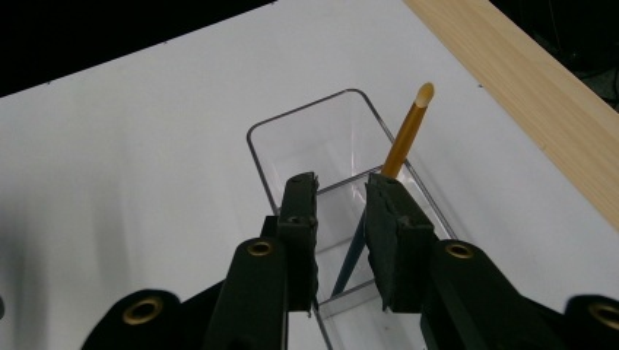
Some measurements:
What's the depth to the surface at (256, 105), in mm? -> ~290 mm
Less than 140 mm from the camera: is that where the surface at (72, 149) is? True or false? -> False
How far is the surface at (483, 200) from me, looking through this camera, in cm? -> ~23.3 cm
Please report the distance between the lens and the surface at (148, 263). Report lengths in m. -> ~0.235 m
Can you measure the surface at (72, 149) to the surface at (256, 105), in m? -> ~0.173 m
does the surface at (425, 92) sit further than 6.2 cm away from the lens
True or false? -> True
